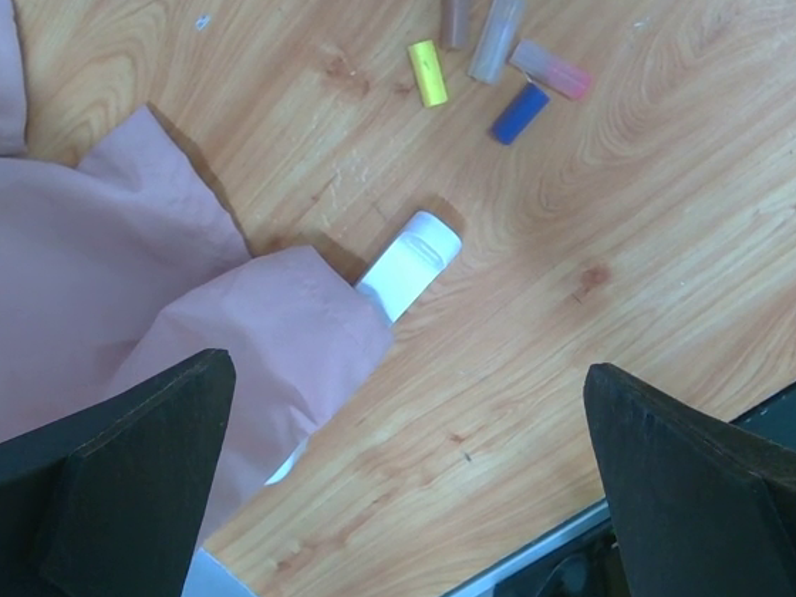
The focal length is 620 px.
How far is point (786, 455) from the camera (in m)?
0.089
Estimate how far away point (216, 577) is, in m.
0.460
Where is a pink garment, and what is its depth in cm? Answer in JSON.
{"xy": [13, 283], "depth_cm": 34.7}
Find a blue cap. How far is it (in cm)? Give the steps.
Location: (532, 98)
Opposite edges: (498, 138), (541, 89)
Size in pixels = √((541 - 498)² + (138 - 89)²) = 65 px
Real size ≈ 3.1 cm
Distance = focal length · real size / size in pixels = 620 · 3.1 / 65 = 29.6 cm
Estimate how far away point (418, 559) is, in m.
0.420
